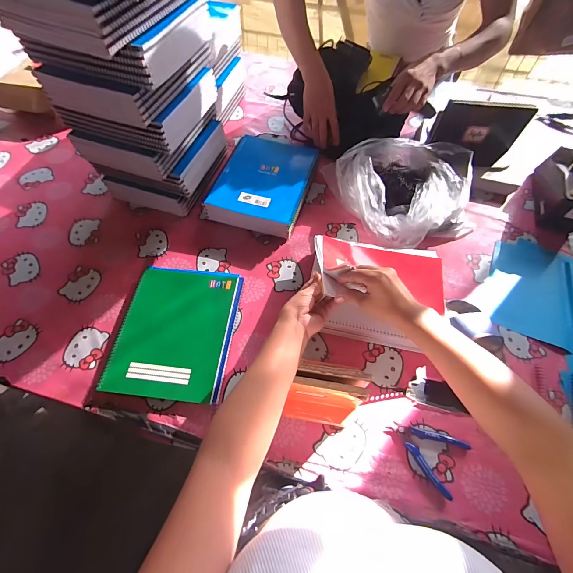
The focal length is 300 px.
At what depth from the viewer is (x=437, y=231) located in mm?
700

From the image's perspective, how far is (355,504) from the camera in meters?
0.366

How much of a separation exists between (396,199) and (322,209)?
180mm

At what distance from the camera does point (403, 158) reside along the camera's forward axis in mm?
786

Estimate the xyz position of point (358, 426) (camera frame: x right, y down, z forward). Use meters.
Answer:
(0.122, 0.237, 0.512)

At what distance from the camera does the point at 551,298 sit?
62.9 cm

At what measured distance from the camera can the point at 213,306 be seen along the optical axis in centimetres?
60.0

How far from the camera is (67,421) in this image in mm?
1347

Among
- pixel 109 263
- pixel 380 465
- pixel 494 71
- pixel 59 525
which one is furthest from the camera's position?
pixel 494 71

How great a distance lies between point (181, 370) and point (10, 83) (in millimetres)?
1041

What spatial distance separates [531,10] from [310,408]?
175.9cm

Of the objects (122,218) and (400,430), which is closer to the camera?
(400,430)

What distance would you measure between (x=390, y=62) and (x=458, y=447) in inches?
41.41

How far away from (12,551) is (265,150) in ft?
5.625

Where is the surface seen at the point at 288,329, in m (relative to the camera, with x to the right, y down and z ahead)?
(0.003, 0.063, 0.444)

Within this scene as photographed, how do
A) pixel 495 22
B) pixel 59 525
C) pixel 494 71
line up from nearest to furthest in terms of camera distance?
1. pixel 495 22
2. pixel 59 525
3. pixel 494 71

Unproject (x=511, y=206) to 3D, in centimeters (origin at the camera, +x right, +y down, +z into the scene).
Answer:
(56.4, -20.2, 75.9)

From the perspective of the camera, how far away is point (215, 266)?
66.9 cm

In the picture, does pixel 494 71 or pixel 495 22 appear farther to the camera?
pixel 494 71

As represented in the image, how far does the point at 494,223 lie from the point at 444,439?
527 mm

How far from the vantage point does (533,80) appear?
148.1 centimetres

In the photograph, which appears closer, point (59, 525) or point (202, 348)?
point (202, 348)

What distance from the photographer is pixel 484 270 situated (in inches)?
26.10
